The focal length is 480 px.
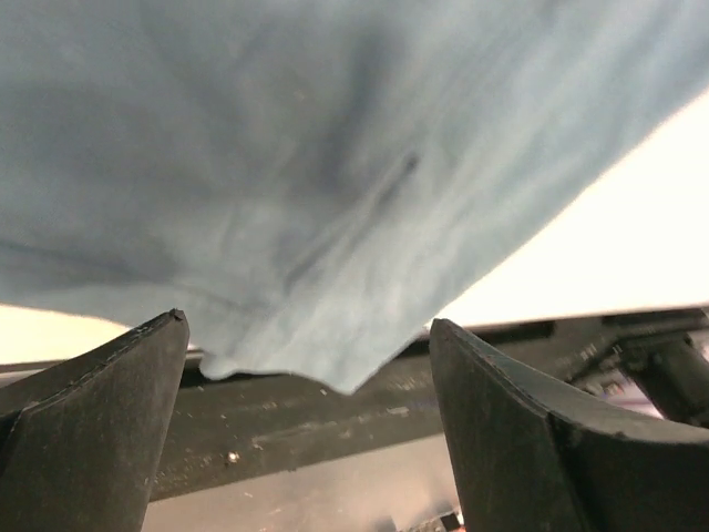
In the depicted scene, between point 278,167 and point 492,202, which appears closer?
point 278,167

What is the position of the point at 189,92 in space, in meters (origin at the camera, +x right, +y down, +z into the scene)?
(-0.044, -0.046, 0.125)

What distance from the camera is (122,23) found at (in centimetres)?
10.7

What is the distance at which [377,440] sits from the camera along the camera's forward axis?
1.263ft

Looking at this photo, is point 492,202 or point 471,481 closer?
point 471,481

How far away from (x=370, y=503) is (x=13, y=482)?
0.541 metres

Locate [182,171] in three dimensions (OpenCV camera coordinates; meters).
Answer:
(-0.052, -0.029, 0.141)

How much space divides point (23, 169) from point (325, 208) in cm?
9.6

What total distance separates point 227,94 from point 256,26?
0.065 feet

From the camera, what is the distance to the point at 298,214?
0.175 metres

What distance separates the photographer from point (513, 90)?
17.2 centimetres

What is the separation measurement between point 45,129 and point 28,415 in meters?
0.079

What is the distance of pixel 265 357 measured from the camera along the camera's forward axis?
0.766 feet

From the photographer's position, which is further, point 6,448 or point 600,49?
point 600,49

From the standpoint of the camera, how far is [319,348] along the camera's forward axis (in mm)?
247

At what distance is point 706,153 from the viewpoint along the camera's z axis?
260 millimetres

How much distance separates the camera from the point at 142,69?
11.6cm
